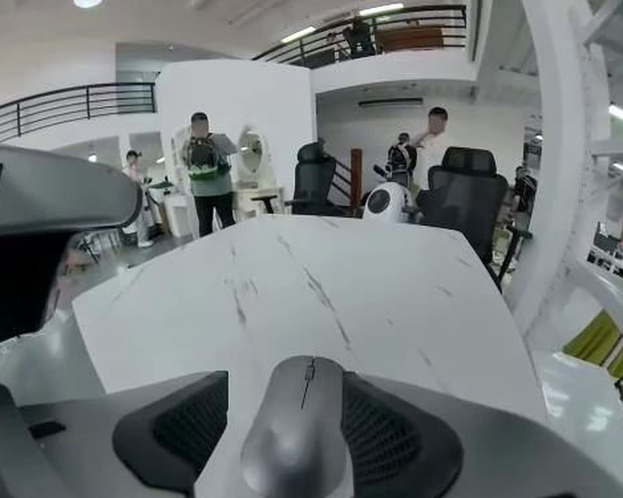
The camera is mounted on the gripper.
Operator: What's the distance to point (x=225, y=193) from the camera position?
[A] 6.7 ft
[B] 23.0 ft
[C] 42.7 ft
[D] 12.4 ft
Robot: [A]
Operator: Depth reading at point (x=335, y=272)?
[A] 1.1 ft
[B] 0.4 ft
[C] 0.7 ft
Robot: [A]
Operator: Quick one: point (x=339, y=194) or point (x=243, y=267), which is farther out from the camera?
[A] point (x=243, y=267)
[B] point (x=339, y=194)
Robot: [B]
Operator: Distance of point (x=178, y=229) from the lens?
[A] 2.6 ft
[B] 1.3 ft
[C] 10.2 ft
[D] 5.2 ft
Robot: [C]
